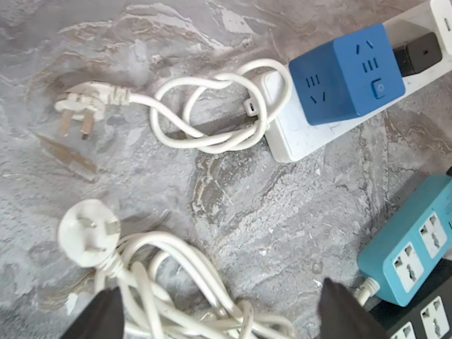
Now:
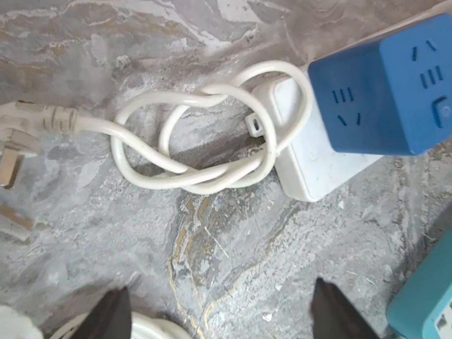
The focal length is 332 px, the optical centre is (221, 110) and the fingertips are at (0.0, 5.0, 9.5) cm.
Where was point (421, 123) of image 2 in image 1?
[364, 95]
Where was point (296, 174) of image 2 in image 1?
[281, 140]
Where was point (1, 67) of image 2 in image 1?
[76, 60]
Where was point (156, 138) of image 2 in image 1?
[181, 113]
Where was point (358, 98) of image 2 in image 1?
[322, 82]
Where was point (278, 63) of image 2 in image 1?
[268, 60]
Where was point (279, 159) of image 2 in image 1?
[269, 131]
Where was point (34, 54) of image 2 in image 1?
[97, 52]
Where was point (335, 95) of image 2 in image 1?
[307, 81]
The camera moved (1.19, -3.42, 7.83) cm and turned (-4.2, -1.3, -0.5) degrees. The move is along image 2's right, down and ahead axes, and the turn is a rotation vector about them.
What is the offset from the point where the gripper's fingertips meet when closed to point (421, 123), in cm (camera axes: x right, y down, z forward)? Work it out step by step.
Match in image 1: (364, 95)
Lens distortion: small
Without the rotation = (364, 95) rotated by (4.2, 1.3, 0.5) degrees = (374, 72)
Disparity in y = 72 - 123 = -51 px
Pixels from centre = 72 - 110 = -38 px
Depth = (focal length * move down - pixels from centre * move ahead) / disparity = (332 * (-3.42) - (-38) * 7.83) / (-51) = (-1135.44 - (-297.54)) / (-51) = -837.9 / (-51) = 16.4 cm
Right of the camera = (x - centre x) * depth / focal length = (421 - 221) * 16.4 / 332 = 9.9 cm
Down from the camera = (y - centre y) * depth / focal length = (123 - 110) * 16.4 / 332 = 0.6 cm
From the fingertips = (right, down, depth) - fingertips = (9.9, 0.6, 16.4) - (0.0, 5.0, 9.5) = (9.9, -4.4, 6.9) cm
Between the fingers? no
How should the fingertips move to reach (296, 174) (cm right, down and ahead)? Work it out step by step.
Match in image 1: (281, 140)
Lens distortion: small
Without the rotation = (281, 140) rotated by (4.2, 1.3, 0.5) degrees = (288, 116)
Disparity in y = 116 - 174 = -58 px
Pixels from centre = 116 - 110 = 6 px
Depth = (focal length * move down - pixels from centre * move ahead) / disparity = (332 * (-3.42) - 6 * 7.83) / (-58) = (-1135.44 - 46.98) / (-58) = -1182.42 / (-58) = 20.4 cm
Right of the camera ≈ 4.6 cm
Down from the camera ≈ 3.7 cm
From the fingertips = (right, down, depth) - fingertips = (4.6, 3.7, 20.4) - (0.0, 5.0, 9.5) = (4.6, -1.3, 10.9) cm
Between the fingers? no
